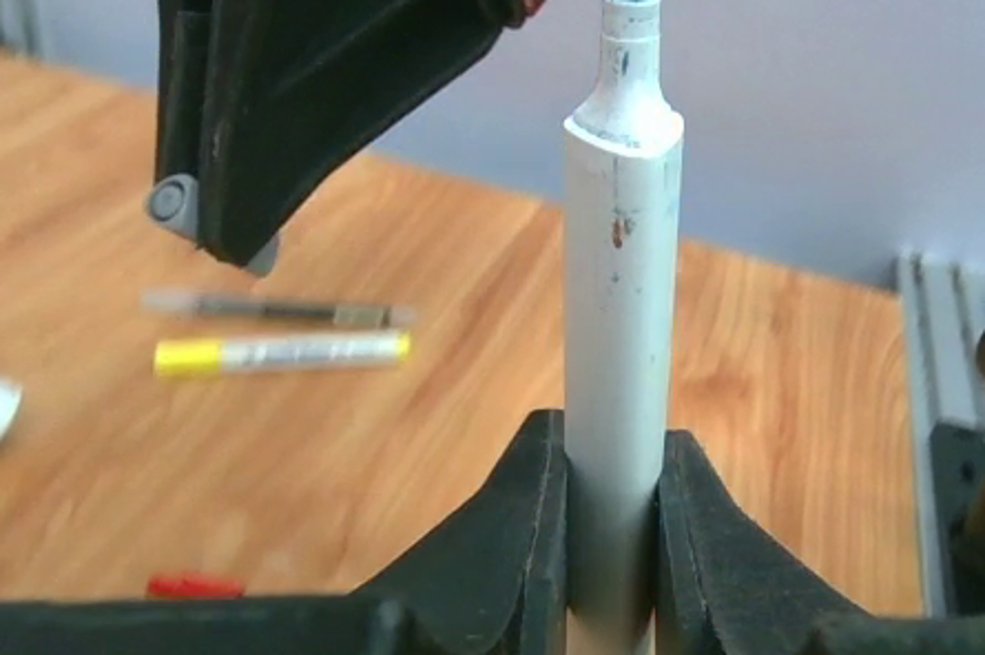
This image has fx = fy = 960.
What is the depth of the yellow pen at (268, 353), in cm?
45.7
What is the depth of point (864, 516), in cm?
47.2
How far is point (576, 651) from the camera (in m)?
0.126
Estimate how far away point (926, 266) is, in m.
0.715
